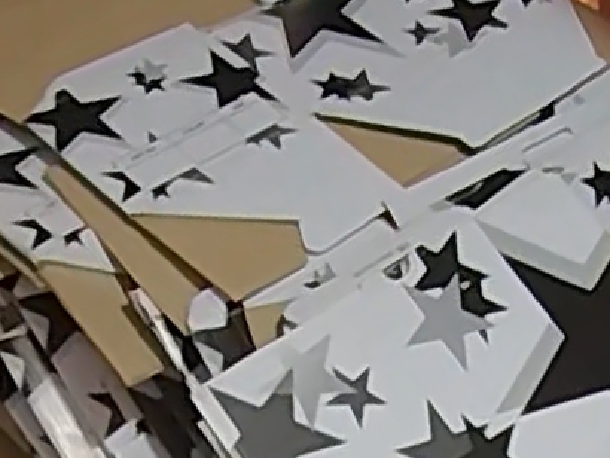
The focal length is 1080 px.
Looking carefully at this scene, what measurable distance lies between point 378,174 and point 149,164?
134 mm

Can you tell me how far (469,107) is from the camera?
27.15 inches

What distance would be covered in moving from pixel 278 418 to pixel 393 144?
0.212m

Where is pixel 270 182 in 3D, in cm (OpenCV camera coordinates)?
(-2.0, -2.7, 62.5)

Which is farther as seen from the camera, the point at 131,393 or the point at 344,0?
the point at 344,0

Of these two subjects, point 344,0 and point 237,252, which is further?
point 344,0

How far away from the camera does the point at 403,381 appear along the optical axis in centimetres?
55.1

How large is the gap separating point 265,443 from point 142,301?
0.354 ft

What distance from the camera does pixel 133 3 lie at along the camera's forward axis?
0.825 metres

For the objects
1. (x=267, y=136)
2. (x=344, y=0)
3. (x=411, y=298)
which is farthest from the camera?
(x=344, y=0)

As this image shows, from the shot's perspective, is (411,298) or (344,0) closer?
(411,298)

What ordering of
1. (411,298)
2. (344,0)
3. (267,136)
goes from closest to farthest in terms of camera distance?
1. (411,298)
2. (267,136)
3. (344,0)

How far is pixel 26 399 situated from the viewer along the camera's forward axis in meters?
0.602

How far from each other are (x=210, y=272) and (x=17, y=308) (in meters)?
0.115

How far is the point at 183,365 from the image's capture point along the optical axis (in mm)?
558

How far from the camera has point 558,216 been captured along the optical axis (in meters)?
0.626

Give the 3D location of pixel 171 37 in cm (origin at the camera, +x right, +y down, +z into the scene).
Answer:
(-8.4, -12.2, 69.3)

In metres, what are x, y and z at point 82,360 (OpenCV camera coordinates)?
(-0.121, 0.072, 0.595)

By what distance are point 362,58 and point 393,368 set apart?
0.243 meters

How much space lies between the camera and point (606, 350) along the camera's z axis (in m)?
0.597

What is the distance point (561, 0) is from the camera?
2.618 feet

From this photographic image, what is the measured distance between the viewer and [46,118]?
63.4 cm

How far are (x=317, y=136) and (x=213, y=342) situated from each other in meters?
0.164
